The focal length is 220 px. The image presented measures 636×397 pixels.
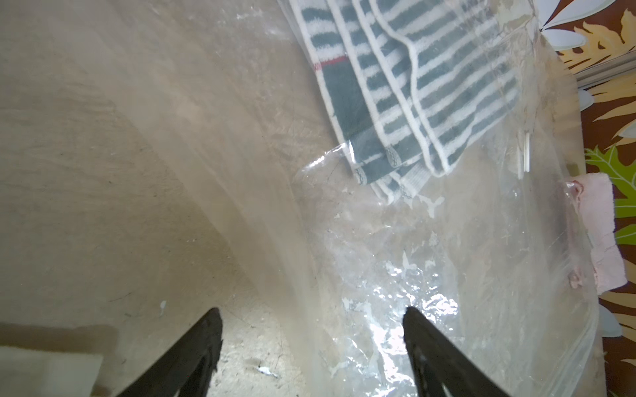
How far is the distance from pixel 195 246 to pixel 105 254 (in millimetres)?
37

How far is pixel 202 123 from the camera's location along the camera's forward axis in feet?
0.423

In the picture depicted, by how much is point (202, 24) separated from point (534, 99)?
520 mm

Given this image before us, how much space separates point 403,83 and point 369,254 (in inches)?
4.99

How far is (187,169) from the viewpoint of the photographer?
0.123 metres

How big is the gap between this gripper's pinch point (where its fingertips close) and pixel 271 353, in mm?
62

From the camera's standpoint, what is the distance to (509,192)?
306 millimetres

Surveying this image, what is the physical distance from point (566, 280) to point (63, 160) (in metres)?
0.623

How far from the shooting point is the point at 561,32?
485 mm

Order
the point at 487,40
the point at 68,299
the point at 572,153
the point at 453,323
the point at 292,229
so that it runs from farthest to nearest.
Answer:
1. the point at 572,153
2. the point at 453,323
3. the point at 487,40
4. the point at 292,229
5. the point at 68,299

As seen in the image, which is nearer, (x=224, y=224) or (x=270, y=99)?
(x=224, y=224)

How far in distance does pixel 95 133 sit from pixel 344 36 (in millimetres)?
156

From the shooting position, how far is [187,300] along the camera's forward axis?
0.117 metres

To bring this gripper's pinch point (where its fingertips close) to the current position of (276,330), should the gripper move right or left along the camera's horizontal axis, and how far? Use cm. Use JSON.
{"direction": "left", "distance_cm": 2.4}

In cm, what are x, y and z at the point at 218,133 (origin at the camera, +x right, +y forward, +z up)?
(-5.8, 13.3, 3.4)

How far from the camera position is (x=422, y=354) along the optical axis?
81 mm

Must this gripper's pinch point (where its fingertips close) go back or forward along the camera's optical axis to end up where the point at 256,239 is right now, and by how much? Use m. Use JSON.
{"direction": "forward", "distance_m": 0.042}

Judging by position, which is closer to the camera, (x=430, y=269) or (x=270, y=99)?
(x=270, y=99)

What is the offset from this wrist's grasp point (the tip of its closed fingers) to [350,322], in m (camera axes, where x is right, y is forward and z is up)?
(0.025, 0.068, -0.037)

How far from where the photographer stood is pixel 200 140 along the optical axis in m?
0.128

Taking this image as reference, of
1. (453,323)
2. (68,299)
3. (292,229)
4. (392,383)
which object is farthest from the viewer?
(453,323)

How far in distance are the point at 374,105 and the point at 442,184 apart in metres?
0.124

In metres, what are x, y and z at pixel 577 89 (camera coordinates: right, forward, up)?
(0.635, 0.538, 0.240)

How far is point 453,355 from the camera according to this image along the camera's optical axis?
0.224 feet

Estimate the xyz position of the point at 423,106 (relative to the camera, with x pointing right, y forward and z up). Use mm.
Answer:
(85, 176, 66)

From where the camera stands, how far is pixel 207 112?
0.429 feet

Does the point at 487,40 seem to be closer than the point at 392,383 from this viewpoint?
No
